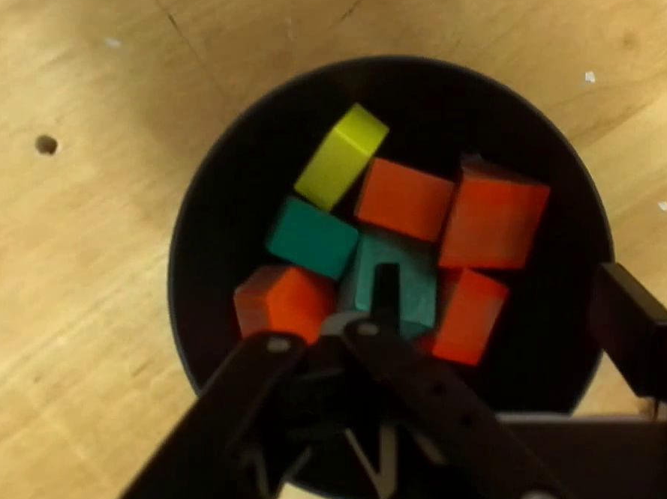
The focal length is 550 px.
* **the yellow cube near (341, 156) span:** 4.4 cm
